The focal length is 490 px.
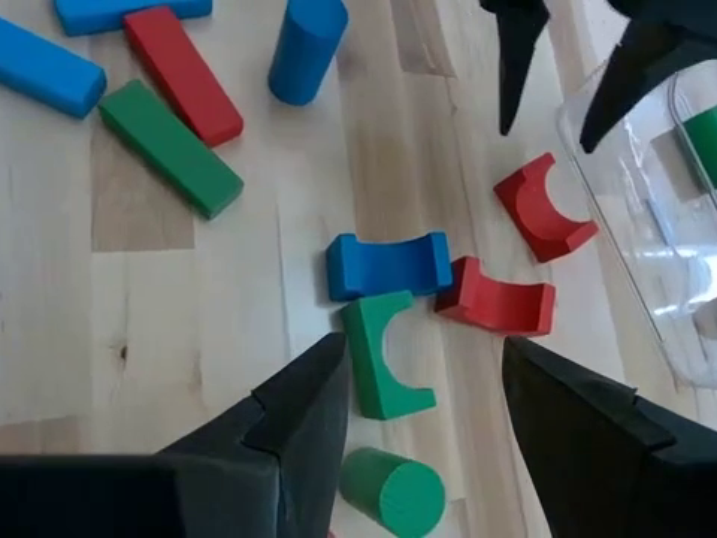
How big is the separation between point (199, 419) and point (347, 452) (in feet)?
0.245

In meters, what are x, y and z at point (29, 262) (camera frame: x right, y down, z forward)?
(-0.149, -0.003, 0.226)

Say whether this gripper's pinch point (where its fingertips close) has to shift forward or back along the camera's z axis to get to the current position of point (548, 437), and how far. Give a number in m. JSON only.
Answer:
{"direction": "back", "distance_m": 0.029}

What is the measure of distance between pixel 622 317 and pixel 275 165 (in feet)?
0.821

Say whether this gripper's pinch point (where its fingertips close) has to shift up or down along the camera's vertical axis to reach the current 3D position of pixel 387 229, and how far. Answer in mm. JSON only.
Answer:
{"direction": "up", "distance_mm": 42}

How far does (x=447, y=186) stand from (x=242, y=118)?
12.8 centimetres

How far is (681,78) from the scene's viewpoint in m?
0.402

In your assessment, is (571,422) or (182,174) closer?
(571,422)

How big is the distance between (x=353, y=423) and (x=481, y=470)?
0.080 metres

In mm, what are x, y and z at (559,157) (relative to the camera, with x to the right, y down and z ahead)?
(144, -80, 337)

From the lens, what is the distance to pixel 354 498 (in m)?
0.220

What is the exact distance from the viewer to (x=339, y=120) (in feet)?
0.955

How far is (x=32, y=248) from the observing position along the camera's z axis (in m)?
0.228

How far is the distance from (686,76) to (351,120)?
32.2 centimetres

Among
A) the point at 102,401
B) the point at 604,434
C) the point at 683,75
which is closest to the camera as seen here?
the point at 604,434

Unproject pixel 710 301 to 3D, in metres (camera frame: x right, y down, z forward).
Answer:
(0.269, 0.025, 0.350)

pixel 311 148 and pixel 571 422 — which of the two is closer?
pixel 571 422

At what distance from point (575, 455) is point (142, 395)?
207 millimetres

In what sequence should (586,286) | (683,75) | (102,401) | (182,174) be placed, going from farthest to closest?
(683,75) > (586,286) > (182,174) > (102,401)

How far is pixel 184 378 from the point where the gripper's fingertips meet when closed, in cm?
16.3

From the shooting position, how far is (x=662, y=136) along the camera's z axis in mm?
376

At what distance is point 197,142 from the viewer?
0.816ft

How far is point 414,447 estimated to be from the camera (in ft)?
0.846

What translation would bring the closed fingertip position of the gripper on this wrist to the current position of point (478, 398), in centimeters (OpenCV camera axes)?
(5.3, 5.6, 16.8)

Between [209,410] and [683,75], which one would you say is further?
[683,75]

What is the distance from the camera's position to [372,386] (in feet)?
0.773

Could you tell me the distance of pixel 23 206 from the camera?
0.757 ft
